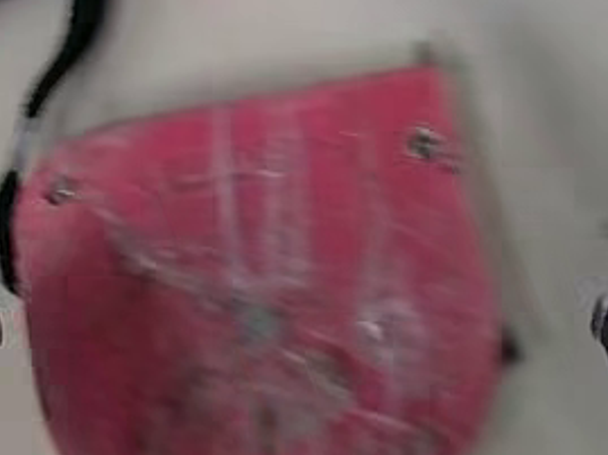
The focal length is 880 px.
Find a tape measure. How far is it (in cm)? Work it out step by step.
Pixel: (258, 322)
Edges: (35, 373), (498, 280)
Span in pixels = √((498 - 35)² + (373 - 280)²) = 472 px
Real span ≈ 5.8 cm
Distance from the camera = focal length · real span / span in pixels = 880 · 5.8 / 472 = 10.8 cm
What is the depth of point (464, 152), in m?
0.122
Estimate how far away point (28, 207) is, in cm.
11.4
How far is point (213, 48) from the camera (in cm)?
12.8
